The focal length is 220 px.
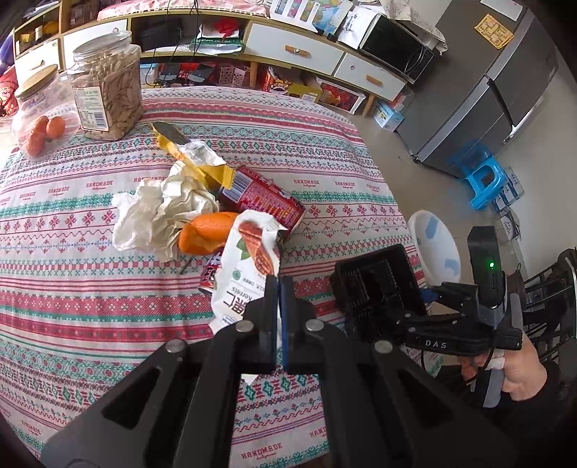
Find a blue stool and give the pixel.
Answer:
(480, 180)

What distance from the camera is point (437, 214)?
40.94 inches

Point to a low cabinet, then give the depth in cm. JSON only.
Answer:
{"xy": [296, 43], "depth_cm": 76.1}

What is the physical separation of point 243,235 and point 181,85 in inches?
37.95

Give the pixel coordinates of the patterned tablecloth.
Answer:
(90, 288)

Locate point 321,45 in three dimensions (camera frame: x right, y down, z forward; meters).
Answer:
(0.202, -0.862, 0.776)

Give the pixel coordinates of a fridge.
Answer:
(498, 83)

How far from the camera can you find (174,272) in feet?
0.643

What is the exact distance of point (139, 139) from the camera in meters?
0.248

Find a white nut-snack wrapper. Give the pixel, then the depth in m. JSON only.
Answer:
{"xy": [249, 263], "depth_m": 0.142}

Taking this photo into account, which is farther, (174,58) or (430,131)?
(430,131)

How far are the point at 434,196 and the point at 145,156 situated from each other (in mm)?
1440

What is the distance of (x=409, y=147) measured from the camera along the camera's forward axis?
125.3 cm

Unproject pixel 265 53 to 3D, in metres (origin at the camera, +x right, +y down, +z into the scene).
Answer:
(-0.060, -0.800, 0.789)

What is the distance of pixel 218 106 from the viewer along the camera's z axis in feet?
1.097

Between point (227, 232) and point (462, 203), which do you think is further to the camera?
point (462, 203)

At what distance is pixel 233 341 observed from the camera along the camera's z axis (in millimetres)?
69

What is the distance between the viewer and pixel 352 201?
0.325 meters

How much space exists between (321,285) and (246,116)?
11.60 inches

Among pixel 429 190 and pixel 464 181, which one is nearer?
pixel 429 190

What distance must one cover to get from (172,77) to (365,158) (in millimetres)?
880

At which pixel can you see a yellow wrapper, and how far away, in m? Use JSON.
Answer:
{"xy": [195, 158], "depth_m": 0.186}

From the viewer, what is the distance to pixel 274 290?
0.105 meters
